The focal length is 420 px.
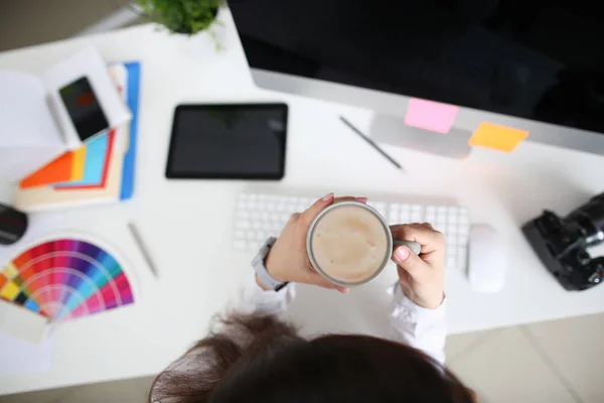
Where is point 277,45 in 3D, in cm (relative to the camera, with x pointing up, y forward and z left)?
(24, 66, 4)

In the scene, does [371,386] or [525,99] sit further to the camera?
[525,99]

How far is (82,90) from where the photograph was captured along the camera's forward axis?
88cm

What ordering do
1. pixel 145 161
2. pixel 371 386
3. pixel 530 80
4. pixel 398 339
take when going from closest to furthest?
pixel 371 386
pixel 530 80
pixel 398 339
pixel 145 161

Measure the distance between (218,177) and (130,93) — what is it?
288mm

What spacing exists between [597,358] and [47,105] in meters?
1.38

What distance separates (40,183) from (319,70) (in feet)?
1.98

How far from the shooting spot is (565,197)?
0.74 meters

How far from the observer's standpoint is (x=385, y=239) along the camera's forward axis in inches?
19.9

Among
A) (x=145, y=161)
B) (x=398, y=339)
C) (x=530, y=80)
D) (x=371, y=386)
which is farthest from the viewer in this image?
(x=145, y=161)

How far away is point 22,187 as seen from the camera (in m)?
0.85

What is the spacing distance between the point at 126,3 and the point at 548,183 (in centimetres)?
168

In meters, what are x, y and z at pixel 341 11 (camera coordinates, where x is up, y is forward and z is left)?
(0.25, 0.56, -0.05)

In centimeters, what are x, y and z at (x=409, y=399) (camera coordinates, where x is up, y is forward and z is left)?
(-20, 43, -11)

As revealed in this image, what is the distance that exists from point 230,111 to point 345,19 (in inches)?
13.8

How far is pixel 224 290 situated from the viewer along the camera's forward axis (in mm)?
757

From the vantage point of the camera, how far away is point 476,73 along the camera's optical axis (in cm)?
59

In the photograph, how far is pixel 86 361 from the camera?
0.75 m

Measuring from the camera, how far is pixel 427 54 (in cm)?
59

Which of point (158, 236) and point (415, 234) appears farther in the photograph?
point (158, 236)

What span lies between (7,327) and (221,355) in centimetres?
44

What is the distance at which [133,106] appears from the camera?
89 centimetres
